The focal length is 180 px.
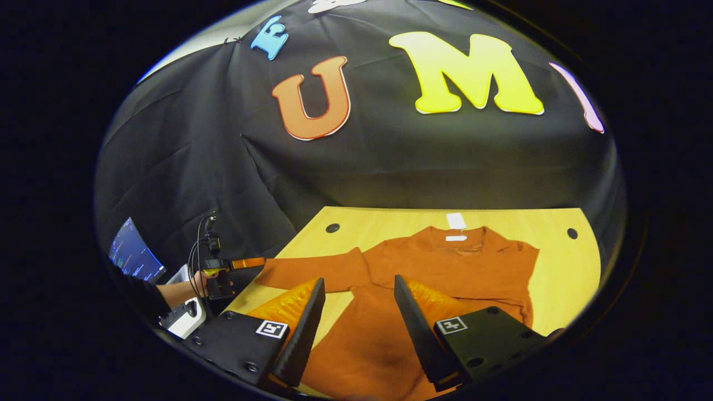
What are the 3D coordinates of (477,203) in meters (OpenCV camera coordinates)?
(0.378, -0.008, 0.472)

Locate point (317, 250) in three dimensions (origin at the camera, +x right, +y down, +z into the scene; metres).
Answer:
(-0.133, 0.171, 0.561)

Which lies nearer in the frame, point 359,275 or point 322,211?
point 359,275

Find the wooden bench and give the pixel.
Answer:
(562,267)

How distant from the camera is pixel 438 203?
538 millimetres

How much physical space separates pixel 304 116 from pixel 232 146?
0.371 m

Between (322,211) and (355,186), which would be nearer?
(355,186)

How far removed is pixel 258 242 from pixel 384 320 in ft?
2.546

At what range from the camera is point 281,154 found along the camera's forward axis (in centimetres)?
62.4

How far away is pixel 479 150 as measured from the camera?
372 millimetres

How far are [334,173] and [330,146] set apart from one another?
110mm

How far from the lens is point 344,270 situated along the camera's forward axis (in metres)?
0.450

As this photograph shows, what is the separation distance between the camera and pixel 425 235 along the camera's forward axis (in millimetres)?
473

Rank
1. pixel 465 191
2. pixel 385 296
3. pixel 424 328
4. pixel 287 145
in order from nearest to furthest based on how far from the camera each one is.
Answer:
pixel 424 328, pixel 385 296, pixel 465 191, pixel 287 145

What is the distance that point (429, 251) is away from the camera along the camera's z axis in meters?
0.427

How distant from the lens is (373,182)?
0.583m

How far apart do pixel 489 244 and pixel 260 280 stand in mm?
710

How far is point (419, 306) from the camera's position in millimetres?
92
